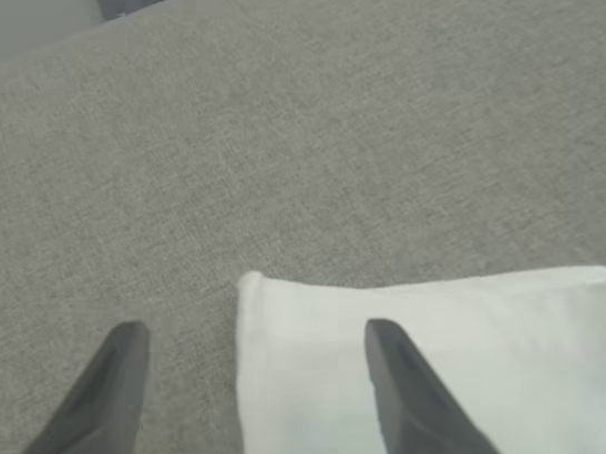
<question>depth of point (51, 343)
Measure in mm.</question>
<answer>approximately 146 millimeters</answer>
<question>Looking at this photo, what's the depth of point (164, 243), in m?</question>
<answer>approximately 0.16 meters</answer>
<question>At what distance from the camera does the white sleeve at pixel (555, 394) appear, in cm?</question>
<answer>approximately 14 centimeters</answer>
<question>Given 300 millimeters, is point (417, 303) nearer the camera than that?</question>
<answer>yes</answer>
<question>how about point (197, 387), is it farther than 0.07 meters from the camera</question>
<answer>yes</answer>
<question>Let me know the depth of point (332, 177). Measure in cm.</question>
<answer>approximately 18 centimeters</answer>
